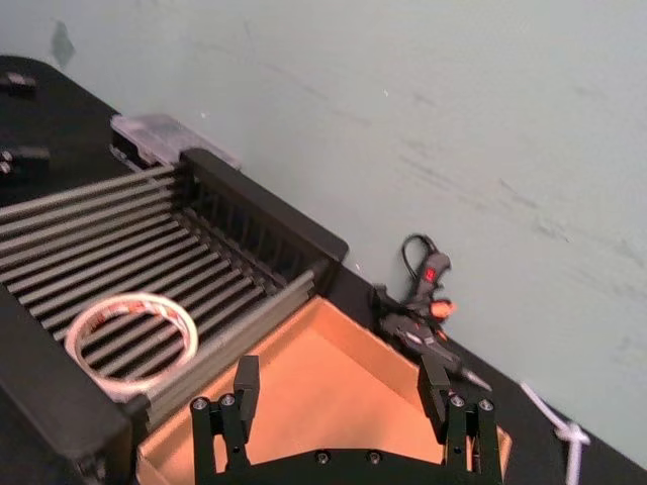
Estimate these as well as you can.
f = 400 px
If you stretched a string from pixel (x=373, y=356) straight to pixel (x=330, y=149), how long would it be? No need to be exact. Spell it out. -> nine inches
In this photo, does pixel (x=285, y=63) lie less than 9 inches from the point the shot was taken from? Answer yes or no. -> no
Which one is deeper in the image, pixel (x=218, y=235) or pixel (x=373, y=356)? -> pixel (x=218, y=235)
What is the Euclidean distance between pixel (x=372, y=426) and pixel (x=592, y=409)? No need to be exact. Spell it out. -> nine inches
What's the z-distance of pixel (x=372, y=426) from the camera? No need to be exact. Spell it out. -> thirteen inches
